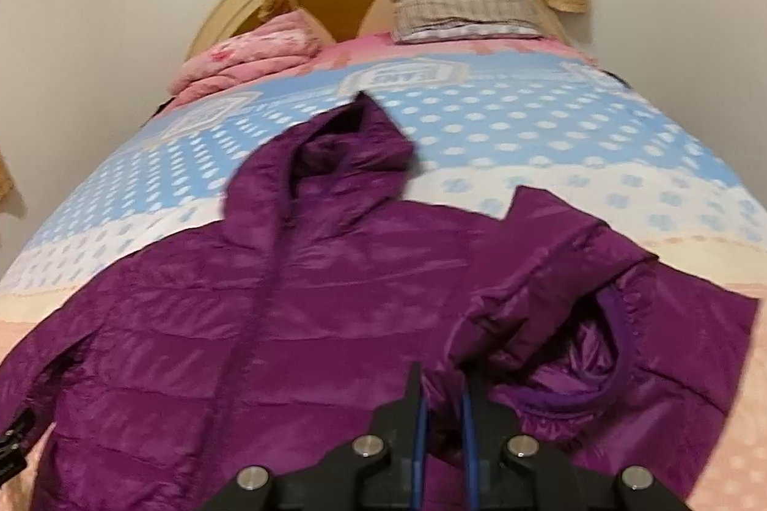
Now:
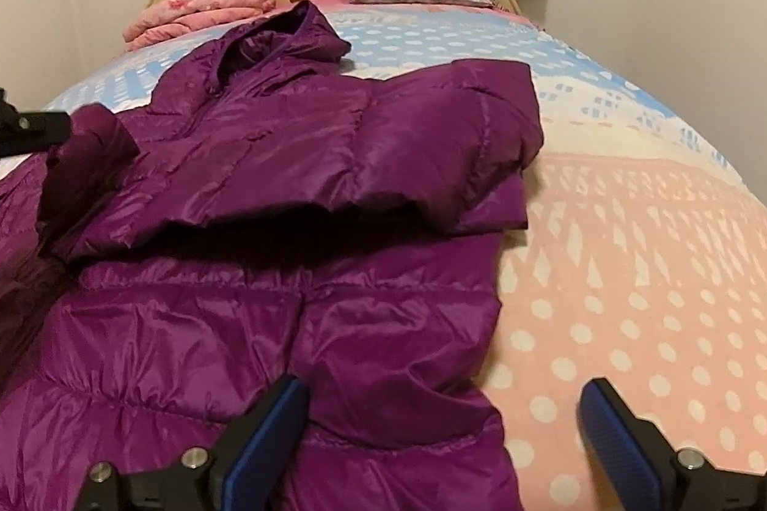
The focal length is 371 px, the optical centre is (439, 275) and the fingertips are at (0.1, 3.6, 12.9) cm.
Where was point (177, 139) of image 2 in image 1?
[264, 290]
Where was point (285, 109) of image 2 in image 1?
[372, 258]
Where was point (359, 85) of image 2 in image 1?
[442, 220]
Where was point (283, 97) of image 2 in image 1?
[365, 238]
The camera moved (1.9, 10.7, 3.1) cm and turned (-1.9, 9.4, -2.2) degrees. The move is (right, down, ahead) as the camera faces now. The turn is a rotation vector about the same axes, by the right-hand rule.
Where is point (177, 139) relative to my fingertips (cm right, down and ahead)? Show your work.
Match in image 1: (264, 290)
Lens distortion: too large to triangulate
Estimated depth: about 21.9 cm
Right of the camera: about -20.3 cm
Down from the camera: about -10.6 cm
From the fingertips = (right, down, depth) - fingertips = (-20.3, -10.6, 21.9) - (0.1, 3.6, 12.9) = (-20.4, -14.2, 9.0) cm
Between the fingers? no
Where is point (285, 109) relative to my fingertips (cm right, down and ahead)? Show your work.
Match in image 1: (372, 258)
Lens distortion: too large to triangulate
Estimated depth: about 23.4 cm
Right of the camera: about -11.2 cm
Down from the camera: about -12.2 cm
From the fingertips = (right, down, depth) - fingertips = (-11.2, -12.2, 23.4) - (0.1, 3.6, 12.9) = (-11.3, -15.8, 10.5) cm
Between the fingers? no
